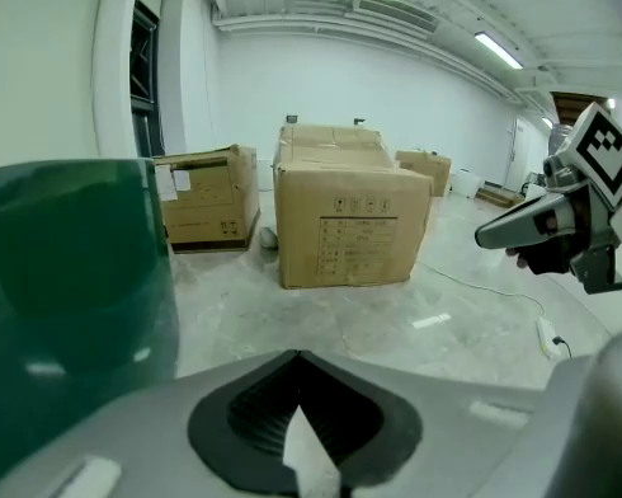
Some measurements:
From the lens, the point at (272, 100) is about 2340 mm away.
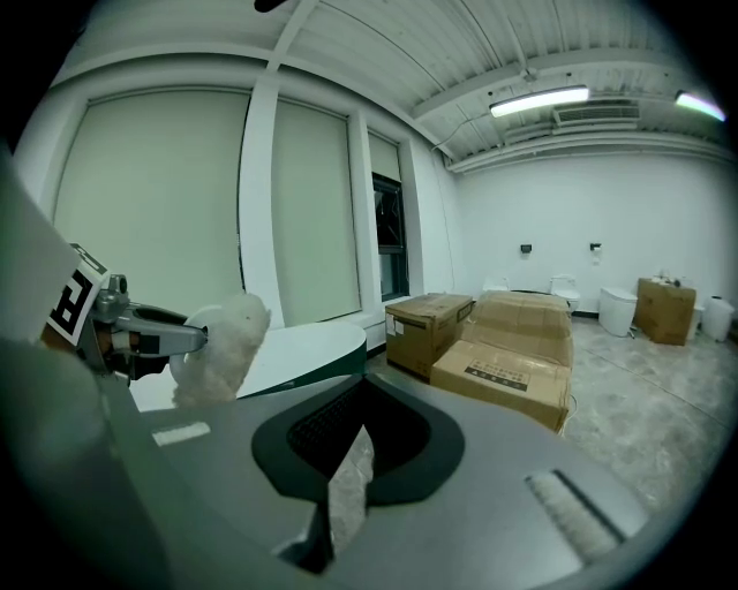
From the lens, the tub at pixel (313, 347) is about 968 mm away.
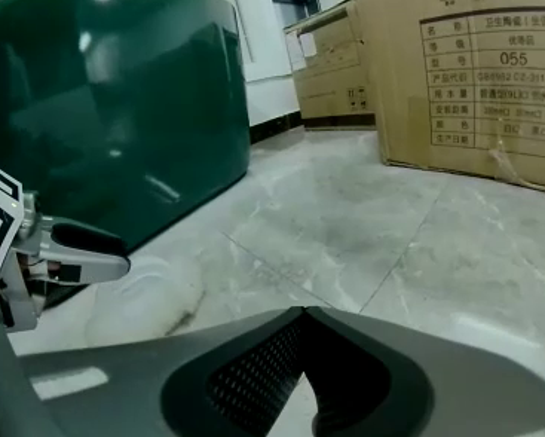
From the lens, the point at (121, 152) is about 396 mm away.
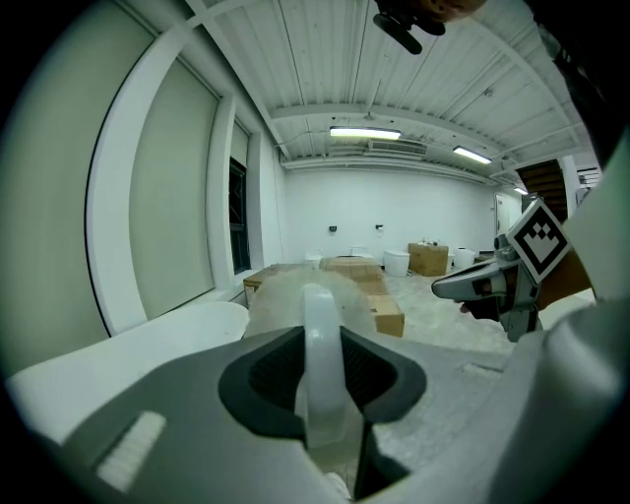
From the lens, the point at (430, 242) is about 2807 mm away.
